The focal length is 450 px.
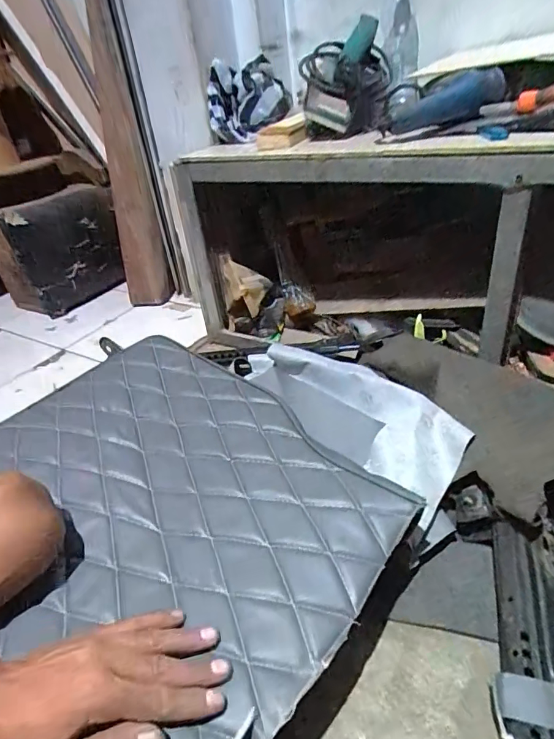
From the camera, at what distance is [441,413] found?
1.911ft

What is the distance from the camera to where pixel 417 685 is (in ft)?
1.46

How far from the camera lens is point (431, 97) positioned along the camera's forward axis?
0.66 meters

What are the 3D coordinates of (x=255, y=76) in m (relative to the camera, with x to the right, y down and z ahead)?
(-0.040, -0.560, 0.864)

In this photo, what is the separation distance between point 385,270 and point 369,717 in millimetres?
779

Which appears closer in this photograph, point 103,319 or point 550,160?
point 550,160

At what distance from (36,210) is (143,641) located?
1.05 meters

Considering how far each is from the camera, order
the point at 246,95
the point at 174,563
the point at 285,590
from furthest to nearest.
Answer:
the point at 246,95 → the point at 174,563 → the point at 285,590

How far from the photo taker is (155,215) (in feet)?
3.73

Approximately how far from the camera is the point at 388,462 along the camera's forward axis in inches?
22.45

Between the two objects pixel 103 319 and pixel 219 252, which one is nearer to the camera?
pixel 219 252

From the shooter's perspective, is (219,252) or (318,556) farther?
(219,252)

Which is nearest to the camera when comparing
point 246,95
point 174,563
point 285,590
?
point 285,590

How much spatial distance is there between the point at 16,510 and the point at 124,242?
3.150 feet

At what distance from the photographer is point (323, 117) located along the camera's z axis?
0.75 meters

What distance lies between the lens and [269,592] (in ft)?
1.33

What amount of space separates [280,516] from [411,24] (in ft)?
3.29

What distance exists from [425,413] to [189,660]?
38.6cm

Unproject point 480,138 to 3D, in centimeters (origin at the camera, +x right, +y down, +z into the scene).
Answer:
(27.3, -30.9, 60.7)

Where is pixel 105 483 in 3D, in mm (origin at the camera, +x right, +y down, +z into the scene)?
(-199, 132, 526)

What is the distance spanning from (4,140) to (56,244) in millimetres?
263

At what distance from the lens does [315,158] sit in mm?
699

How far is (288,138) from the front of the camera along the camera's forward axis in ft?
2.59
